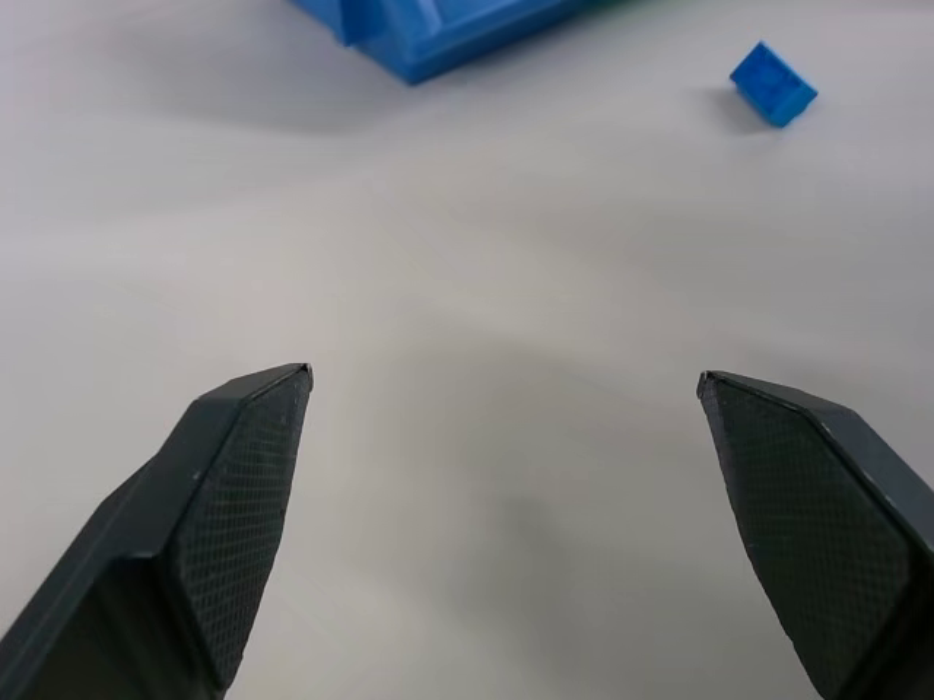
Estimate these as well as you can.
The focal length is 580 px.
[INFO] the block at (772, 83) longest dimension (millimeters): 31
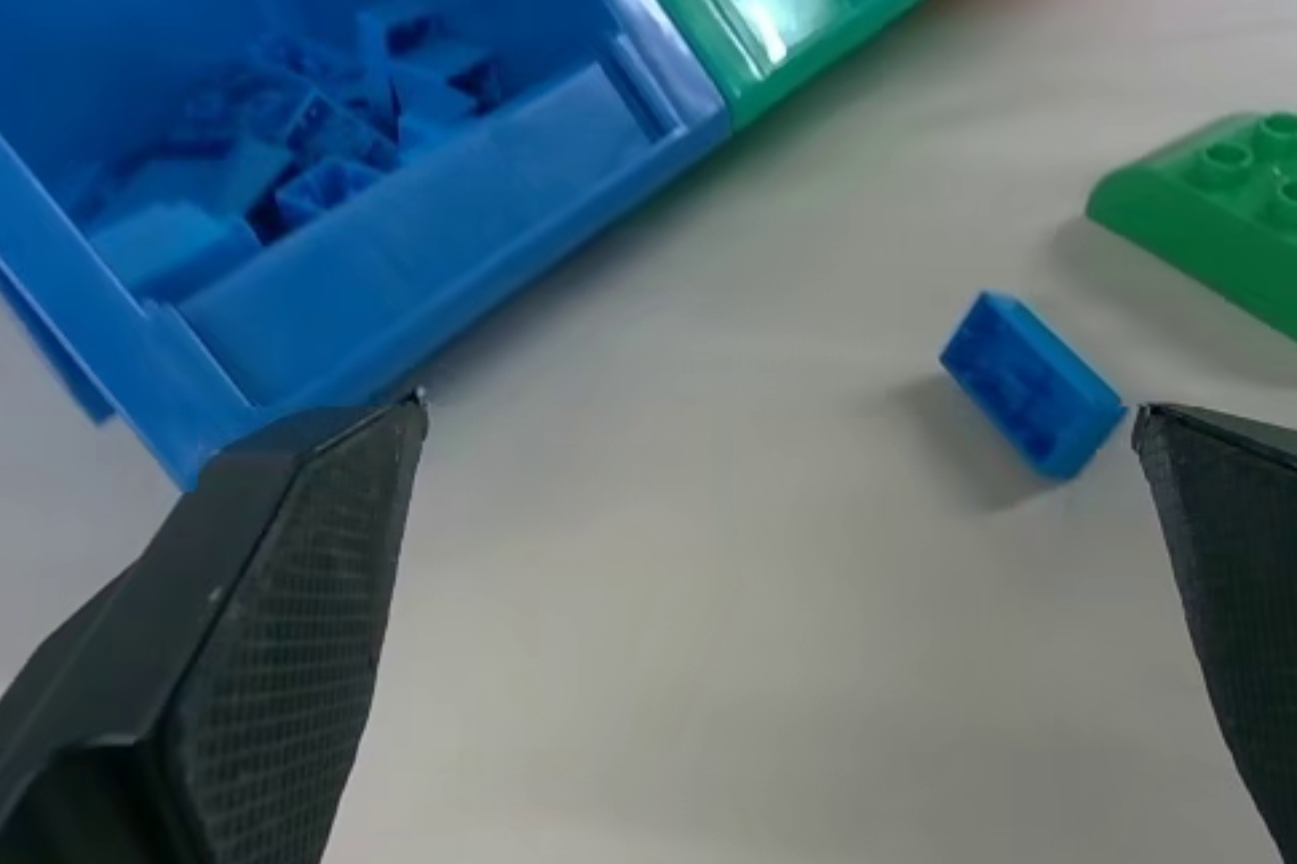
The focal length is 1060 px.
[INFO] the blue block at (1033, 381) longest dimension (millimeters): 31
